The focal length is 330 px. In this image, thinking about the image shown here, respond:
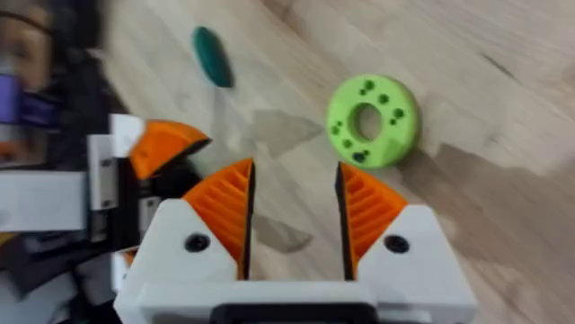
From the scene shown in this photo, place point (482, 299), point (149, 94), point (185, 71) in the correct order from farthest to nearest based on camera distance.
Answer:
point (149, 94)
point (185, 71)
point (482, 299)

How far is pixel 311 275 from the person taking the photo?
41.6 cm

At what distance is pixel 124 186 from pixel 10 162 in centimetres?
157.6

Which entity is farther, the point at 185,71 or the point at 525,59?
the point at 185,71

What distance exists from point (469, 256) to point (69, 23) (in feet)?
2.470

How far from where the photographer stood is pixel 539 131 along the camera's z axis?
0.806ft

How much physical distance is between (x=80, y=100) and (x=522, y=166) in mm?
873

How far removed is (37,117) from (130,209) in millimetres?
683

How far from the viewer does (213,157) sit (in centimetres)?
51.1

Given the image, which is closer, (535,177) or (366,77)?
(535,177)

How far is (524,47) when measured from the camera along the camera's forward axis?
0.243 metres

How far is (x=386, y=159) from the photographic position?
0.998ft

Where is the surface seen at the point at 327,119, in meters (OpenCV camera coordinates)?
(0.038, -0.040, 0.342)

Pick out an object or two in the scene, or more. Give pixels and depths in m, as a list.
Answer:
- lime-green vegetable [372, 120]: 0.327 m

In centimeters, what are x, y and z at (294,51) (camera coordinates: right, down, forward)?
(0.3, -12.1, 37.6)

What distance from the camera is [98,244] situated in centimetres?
32.6

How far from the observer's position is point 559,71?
0.233 m

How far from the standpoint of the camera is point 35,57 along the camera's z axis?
1176 millimetres
